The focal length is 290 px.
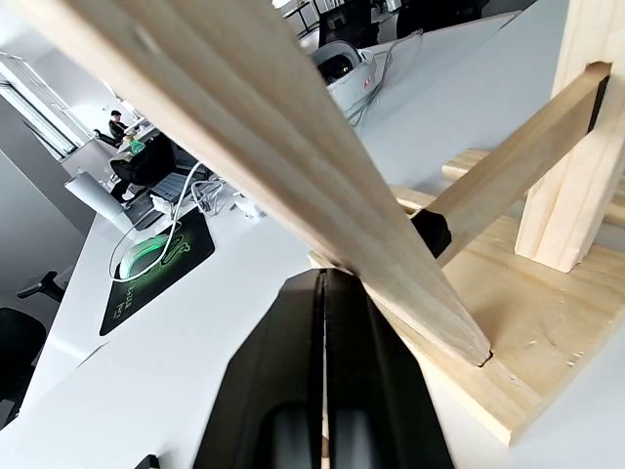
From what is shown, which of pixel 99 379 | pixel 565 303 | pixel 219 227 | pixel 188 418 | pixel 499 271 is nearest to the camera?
pixel 565 303

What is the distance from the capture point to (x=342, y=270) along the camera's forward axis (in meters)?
0.092

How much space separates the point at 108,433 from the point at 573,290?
1.472ft

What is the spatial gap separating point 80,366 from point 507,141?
23.27 inches

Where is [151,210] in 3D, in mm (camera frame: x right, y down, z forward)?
(-483, -134, 855)

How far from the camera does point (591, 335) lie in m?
0.164

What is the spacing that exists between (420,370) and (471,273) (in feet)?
0.606

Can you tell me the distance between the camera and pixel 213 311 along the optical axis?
1.278 feet

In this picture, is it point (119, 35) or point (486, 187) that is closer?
point (119, 35)

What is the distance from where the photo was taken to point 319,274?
0.299 feet

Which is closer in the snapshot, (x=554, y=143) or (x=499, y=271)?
(x=554, y=143)

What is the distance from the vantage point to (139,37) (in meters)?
0.048

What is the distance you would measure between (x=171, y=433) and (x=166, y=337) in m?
0.144

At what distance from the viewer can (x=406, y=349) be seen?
0.066 meters

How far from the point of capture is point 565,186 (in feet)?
0.499

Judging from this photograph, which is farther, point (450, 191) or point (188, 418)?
point (188, 418)

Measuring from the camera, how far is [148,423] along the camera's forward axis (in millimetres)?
307

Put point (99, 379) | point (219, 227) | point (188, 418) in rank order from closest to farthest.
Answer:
point (188, 418) < point (99, 379) < point (219, 227)

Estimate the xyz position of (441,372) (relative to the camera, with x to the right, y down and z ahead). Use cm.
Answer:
(7.7, 7.3, 18.7)

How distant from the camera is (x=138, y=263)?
602mm

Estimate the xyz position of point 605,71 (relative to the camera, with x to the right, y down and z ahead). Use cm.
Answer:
(12.0, -7.7, 12.1)

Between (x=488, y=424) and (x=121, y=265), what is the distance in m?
0.669

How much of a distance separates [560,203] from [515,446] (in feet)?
0.446
